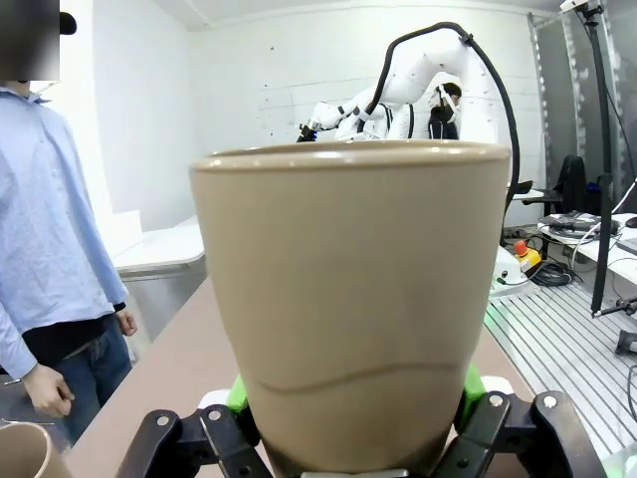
Is it the case that the spot at <335, 67> is closer to the camera than the spot at <425, 443>? no
Would the spot at <24, 88> be farther from the viewpoint than the spot at <394, 18>? no
For this photo, is the spot at <499, 16> or the spot at <149, 21> closer to the camera? Answer in a sentence. The spot at <149, 21> is closer to the camera.
Let me know the depth of the spot at <172, 311>. Answer in a sentence. It's 7.7 ft away.
